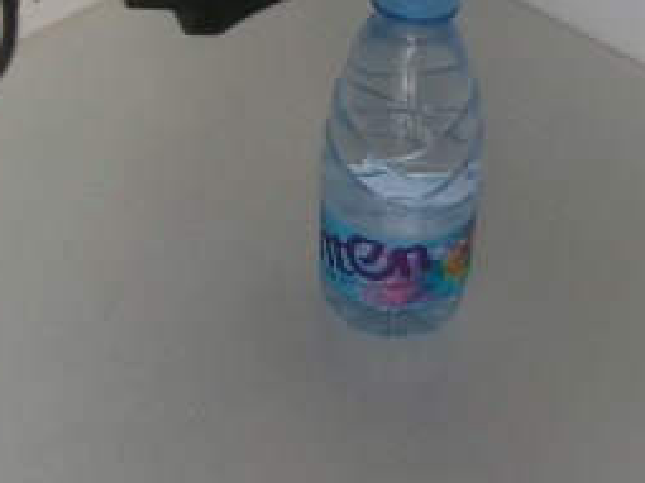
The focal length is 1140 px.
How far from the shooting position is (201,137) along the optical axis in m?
0.612

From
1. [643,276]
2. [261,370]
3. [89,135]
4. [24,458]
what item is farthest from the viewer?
[89,135]

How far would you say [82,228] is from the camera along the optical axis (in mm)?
555

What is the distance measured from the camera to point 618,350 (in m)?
0.497

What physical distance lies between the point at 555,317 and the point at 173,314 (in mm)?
170

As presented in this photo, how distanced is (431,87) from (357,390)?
5.23 inches

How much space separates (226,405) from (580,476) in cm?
14.6

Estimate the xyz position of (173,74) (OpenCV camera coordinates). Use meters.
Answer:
(-0.081, -0.092, 0.656)

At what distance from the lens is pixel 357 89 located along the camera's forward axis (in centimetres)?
43.9

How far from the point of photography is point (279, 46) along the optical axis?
68.0 centimetres

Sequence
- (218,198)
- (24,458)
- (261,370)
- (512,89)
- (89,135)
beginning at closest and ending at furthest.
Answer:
1. (24,458)
2. (261,370)
3. (218,198)
4. (89,135)
5. (512,89)

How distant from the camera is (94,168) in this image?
1.935ft

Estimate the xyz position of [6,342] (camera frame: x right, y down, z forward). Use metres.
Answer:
(-0.129, 0.042, 0.499)

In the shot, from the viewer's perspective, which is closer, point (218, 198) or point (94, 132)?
point (218, 198)

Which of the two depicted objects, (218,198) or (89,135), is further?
(89,135)

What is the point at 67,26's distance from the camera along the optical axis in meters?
0.689

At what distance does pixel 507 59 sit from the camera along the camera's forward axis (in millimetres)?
680

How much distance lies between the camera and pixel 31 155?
0.598 meters

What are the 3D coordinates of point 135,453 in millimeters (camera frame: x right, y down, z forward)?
(-71, 82, 453)

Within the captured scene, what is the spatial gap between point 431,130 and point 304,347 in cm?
11.9

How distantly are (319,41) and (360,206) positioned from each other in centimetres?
25.2

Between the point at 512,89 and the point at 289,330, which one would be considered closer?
the point at 289,330
